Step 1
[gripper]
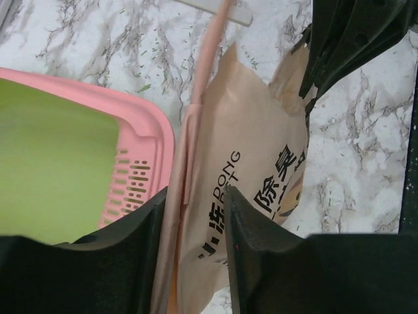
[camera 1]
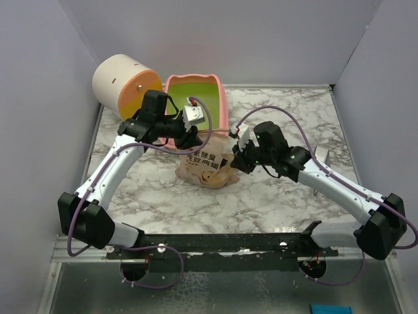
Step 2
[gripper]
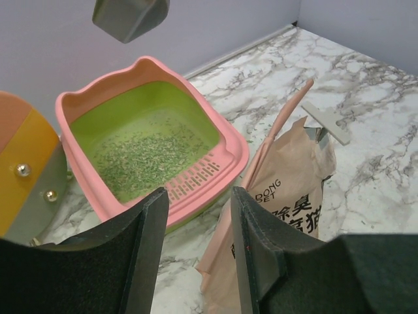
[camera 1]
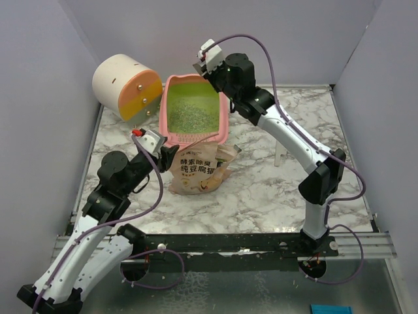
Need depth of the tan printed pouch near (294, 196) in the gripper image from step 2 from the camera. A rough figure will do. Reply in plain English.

The camera's distance to the tan printed pouch near (294, 196) in the gripper image from step 2 comes out to 245 millimetres.

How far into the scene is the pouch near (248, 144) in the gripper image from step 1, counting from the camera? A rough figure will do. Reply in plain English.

The pouch near (248, 144) in the gripper image from step 1 appears at a camera distance of 160 millimetres.

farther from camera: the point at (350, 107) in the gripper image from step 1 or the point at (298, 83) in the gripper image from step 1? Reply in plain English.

Of the point at (350, 107) in the gripper image from step 1 and the point at (298, 83) in the gripper image from step 1, the one farther from the camera is the point at (350, 107) in the gripper image from step 1.

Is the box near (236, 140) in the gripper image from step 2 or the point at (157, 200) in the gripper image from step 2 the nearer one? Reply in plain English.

When the box near (236, 140) in the gripper image from step 2 and the point at (157, 200) in the gripper image from step 2 are compared by distance to the camera, the closer is the point at (157, 200) in the gripper image from step 2.

